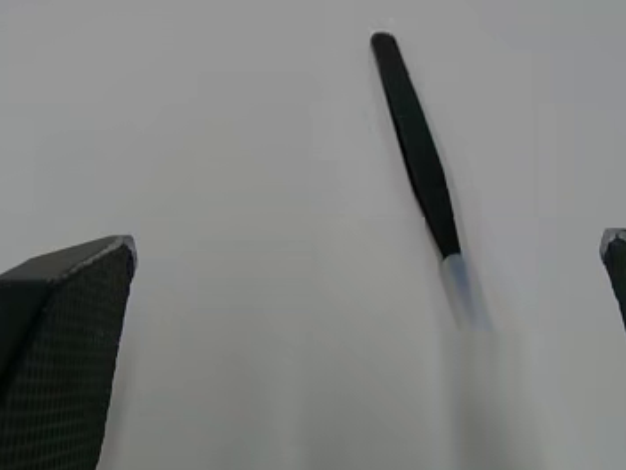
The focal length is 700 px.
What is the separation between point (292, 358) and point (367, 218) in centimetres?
4.6

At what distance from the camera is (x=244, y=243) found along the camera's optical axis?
17.2 cm

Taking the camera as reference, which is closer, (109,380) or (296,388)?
(109,380)

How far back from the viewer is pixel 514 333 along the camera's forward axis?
159 millimetres

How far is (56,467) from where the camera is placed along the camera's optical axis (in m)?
0.074

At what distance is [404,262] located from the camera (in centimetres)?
17.1

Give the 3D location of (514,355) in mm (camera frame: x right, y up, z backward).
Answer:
(44, -26, -155)

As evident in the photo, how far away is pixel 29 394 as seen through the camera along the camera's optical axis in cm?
6.7

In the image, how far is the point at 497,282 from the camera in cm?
16.8

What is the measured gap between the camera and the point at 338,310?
0.161 m

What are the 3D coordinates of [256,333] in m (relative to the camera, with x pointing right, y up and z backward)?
(-0.012, -0.021, -0.155)

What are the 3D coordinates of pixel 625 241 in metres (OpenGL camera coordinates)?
(0.043, -0.001, -0.096)

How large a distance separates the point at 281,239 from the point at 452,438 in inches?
2.43

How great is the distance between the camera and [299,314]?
159mm

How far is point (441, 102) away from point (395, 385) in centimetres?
9.9

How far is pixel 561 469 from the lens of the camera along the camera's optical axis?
0.138 meters

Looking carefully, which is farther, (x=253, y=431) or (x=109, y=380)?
(x=253, y=431)

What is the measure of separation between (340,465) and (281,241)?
0.188 feet

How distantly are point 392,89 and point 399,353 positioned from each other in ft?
0.302
